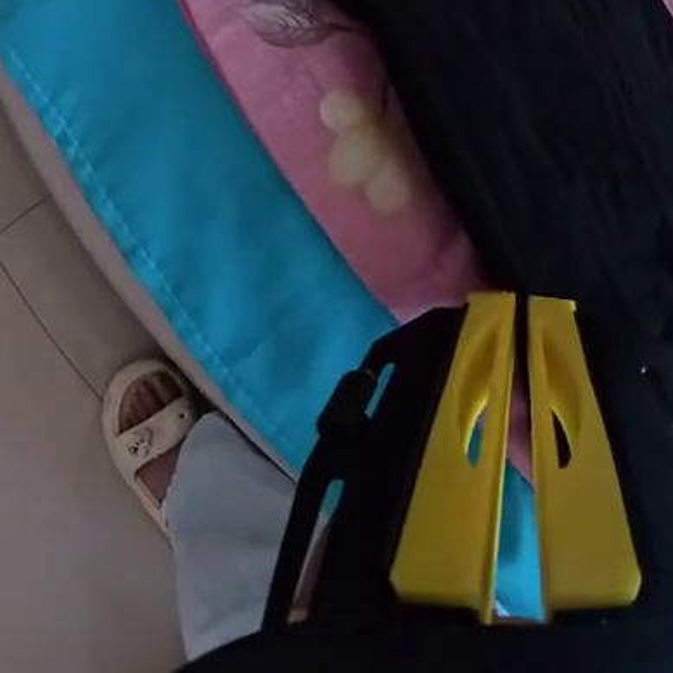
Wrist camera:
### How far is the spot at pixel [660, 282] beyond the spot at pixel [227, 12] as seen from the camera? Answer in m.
0.077 m

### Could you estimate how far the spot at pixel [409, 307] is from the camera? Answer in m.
0.177 m

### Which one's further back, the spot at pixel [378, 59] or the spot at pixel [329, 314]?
The spot at pixel [329, 314]

